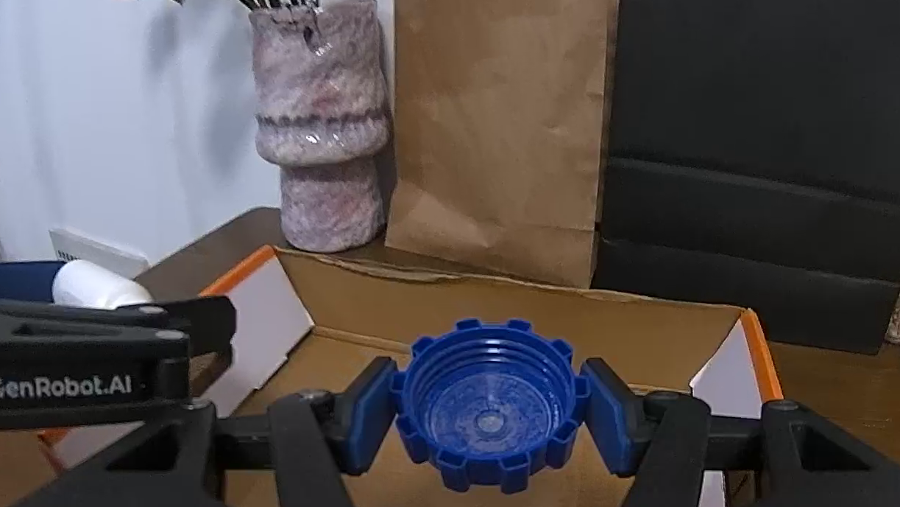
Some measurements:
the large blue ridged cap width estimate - 4.5cm
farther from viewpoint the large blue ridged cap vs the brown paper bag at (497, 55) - the brown paper bag
